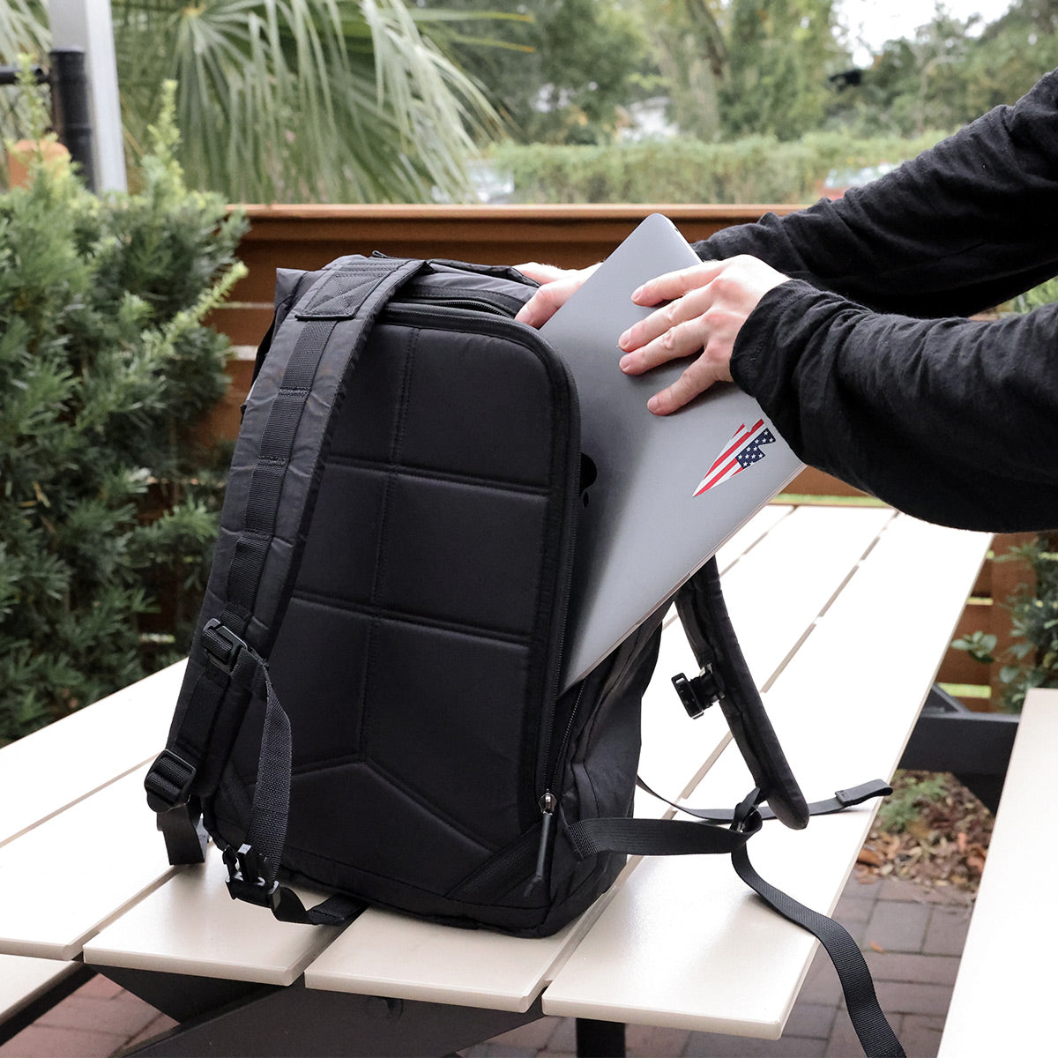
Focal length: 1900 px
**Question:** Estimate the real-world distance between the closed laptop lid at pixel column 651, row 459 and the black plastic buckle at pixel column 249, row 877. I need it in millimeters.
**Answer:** 394 millimeters

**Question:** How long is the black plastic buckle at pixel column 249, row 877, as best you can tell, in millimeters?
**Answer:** 52 millimeters

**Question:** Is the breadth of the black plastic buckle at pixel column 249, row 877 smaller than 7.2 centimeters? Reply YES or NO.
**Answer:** YES

